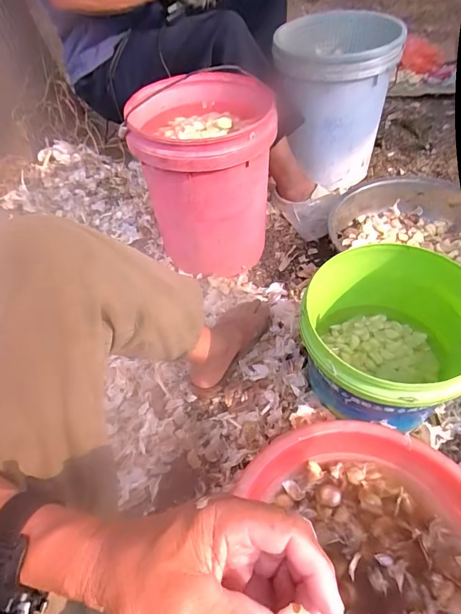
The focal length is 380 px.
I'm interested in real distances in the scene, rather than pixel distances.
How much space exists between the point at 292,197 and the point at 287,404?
0.641m

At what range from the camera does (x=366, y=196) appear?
1000 mm

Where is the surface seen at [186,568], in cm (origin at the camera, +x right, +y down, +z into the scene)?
(-2.4, 14.4, 20.9)

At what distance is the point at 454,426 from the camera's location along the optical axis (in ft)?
2.242

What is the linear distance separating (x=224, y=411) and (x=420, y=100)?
1495 millimetres

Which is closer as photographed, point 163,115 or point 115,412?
point 115,412

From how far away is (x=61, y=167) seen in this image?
4.502ft

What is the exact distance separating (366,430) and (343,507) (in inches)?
4.69

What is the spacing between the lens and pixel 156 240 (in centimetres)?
111.5

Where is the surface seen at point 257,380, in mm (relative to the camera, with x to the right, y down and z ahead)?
(54, 150, 768)

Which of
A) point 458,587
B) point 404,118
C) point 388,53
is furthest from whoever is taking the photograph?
point 404,118

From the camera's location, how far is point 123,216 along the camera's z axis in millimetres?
1214

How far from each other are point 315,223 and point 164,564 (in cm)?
94.9

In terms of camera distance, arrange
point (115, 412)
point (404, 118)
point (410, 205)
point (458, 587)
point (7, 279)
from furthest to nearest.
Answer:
point (404, 118) → point (410, 205) → point (115, 412) → point (458, 587) → point (7, 279)

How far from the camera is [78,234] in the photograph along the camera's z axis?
1.285 feet

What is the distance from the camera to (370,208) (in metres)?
1.029

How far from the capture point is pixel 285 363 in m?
0.782

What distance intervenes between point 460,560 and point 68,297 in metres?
0.607

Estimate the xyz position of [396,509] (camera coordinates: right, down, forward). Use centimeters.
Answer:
(24.7, 30.2, 56.4)

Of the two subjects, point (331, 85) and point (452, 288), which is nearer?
point (452, 288)

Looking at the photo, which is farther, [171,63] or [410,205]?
[410,205]

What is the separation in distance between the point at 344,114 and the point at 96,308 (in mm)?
893

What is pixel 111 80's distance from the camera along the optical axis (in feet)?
3.314
